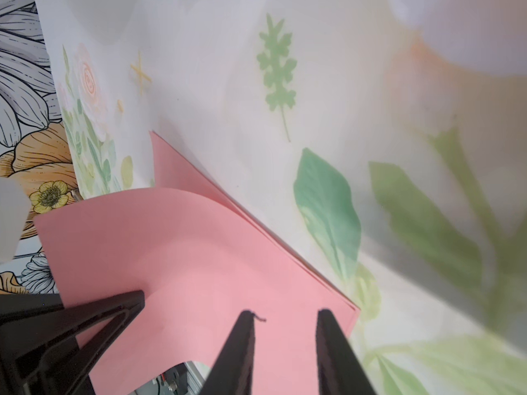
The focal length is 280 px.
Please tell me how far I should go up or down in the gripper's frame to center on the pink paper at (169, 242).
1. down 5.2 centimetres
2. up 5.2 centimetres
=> 1. down 5.2 centimetres
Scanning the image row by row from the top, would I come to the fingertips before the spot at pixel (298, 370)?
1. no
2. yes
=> 2. yes
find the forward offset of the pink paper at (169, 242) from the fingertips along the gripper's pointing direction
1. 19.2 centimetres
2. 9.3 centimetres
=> 2. 9.3 centimetres
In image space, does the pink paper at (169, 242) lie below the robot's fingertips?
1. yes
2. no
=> 2. no
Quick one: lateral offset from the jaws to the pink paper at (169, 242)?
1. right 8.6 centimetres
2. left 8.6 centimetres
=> 2. left 8.6 centimetres
